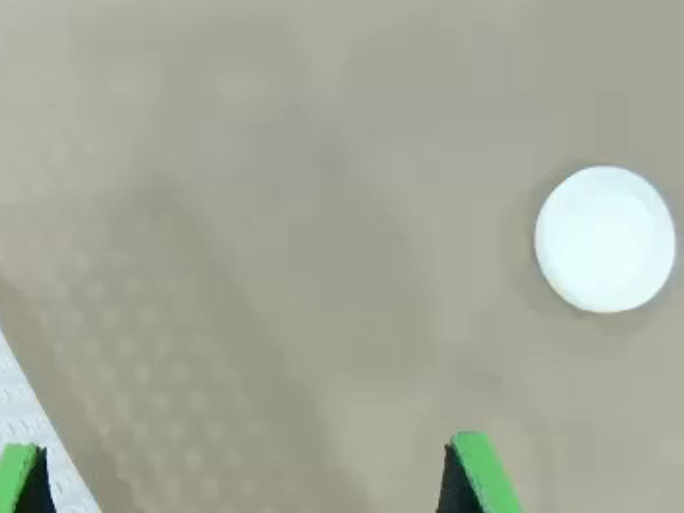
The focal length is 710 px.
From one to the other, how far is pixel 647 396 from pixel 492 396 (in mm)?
64

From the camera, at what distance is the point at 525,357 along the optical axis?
25.4cm

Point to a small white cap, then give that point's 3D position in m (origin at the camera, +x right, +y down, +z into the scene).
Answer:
[605, 238], at (0.099, -0.007, 0.253)

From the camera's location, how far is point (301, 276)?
0.837 feet

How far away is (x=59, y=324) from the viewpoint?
0.250 metres

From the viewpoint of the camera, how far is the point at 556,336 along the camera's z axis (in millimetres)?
255

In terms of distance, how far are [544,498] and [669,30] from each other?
19.8 cm

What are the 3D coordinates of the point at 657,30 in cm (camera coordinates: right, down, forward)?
(13.8, -9.5, 27.3)

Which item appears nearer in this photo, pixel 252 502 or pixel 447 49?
pixel 252 502

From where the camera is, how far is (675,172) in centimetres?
26.5

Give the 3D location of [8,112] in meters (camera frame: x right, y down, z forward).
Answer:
(-0.134, -0.059, 0.260)

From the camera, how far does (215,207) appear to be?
10.13 inches

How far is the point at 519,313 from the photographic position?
0.839ft

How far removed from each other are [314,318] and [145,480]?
0.286 feet

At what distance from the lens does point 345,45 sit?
0.875 ft

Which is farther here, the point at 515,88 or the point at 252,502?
the point at 515,88
